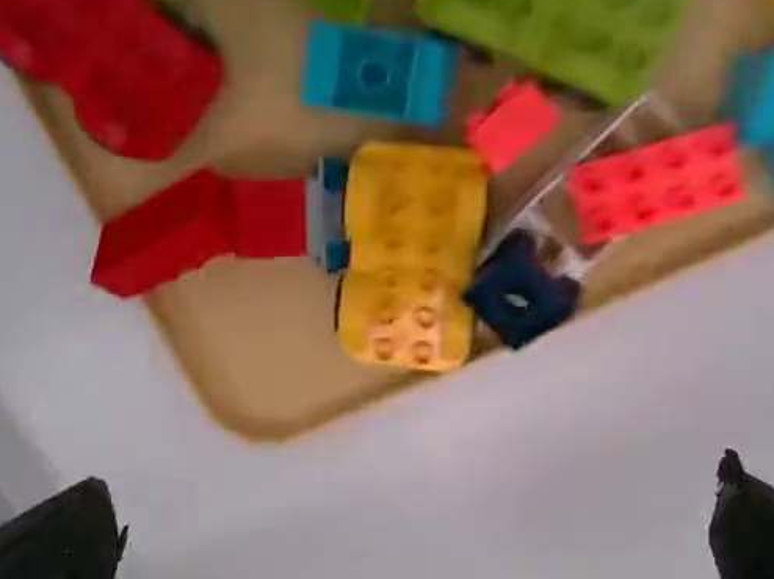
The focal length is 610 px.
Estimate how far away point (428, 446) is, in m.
0.303
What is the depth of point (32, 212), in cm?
28.9
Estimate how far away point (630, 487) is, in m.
0.301
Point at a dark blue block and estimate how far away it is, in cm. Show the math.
Pixel: (522, 293)
Edges: (487, 260), (554, 326)
Size in the image = √((554 − 487)² + (326 − 260)²) = 94 px
Physical size ≈ 3.6 cm
Distance = focal length × physical size ÷ size in the image = 610 × 3.6 ÷ 94 = 23.4 cm
